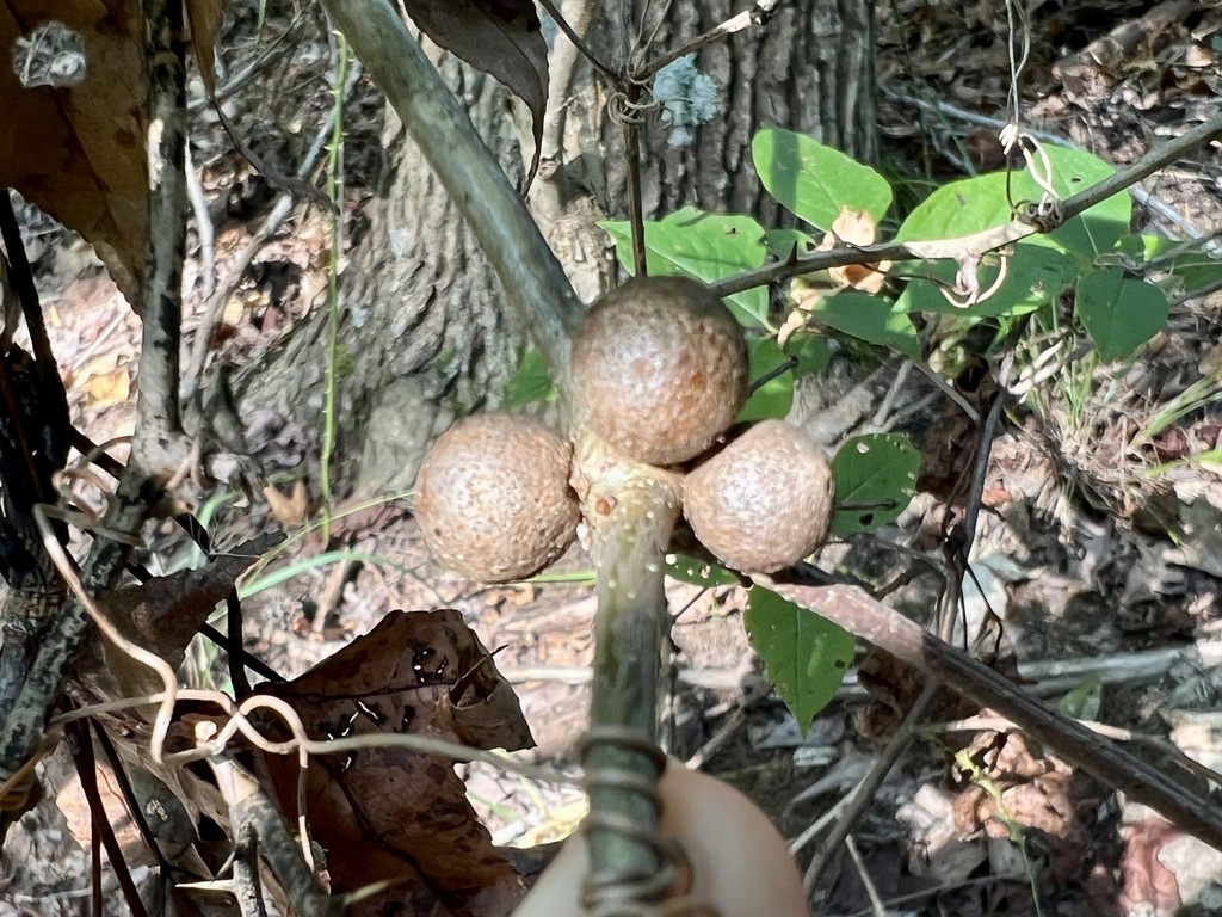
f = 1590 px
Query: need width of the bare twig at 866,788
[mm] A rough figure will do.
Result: ~6 mm
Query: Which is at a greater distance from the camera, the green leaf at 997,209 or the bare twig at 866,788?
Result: The bare twig
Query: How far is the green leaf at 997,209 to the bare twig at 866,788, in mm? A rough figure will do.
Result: ~169 mm
